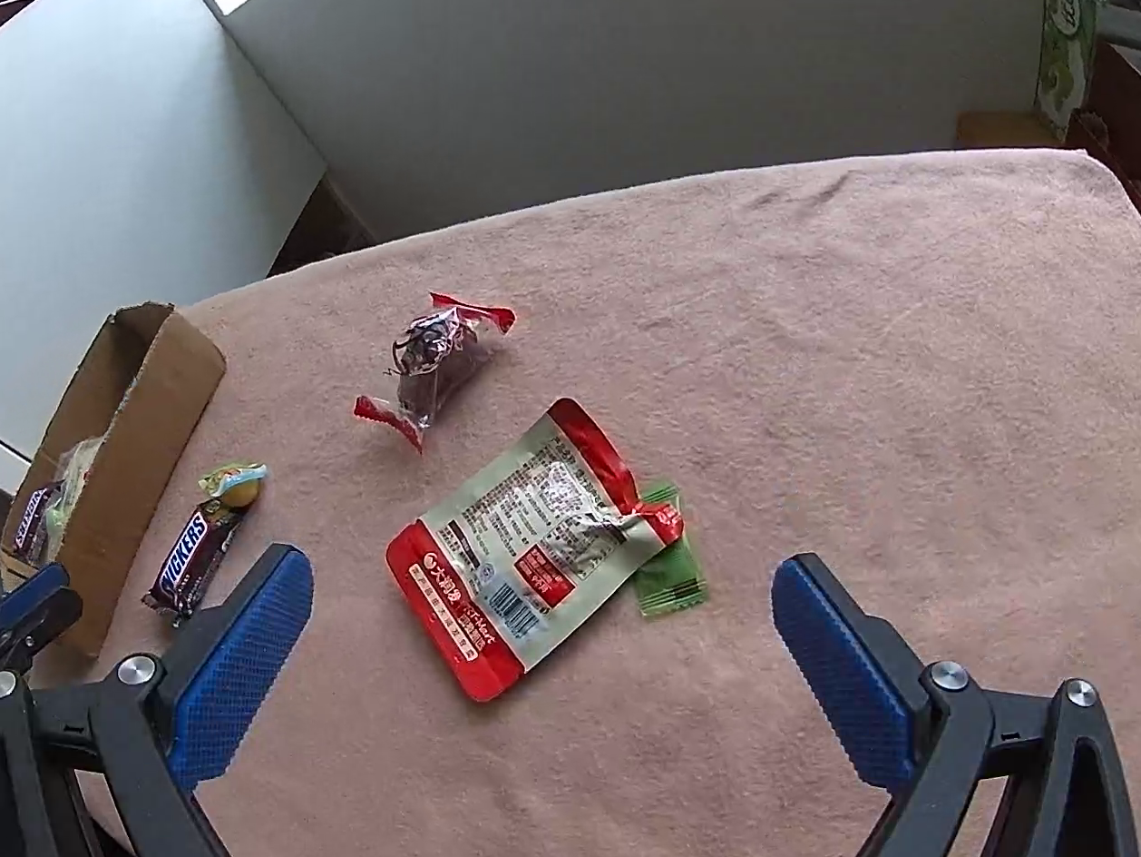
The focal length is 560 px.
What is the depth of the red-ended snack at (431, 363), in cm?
26.3
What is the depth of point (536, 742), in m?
0.167
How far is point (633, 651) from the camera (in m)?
0.174
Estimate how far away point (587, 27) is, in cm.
58.5
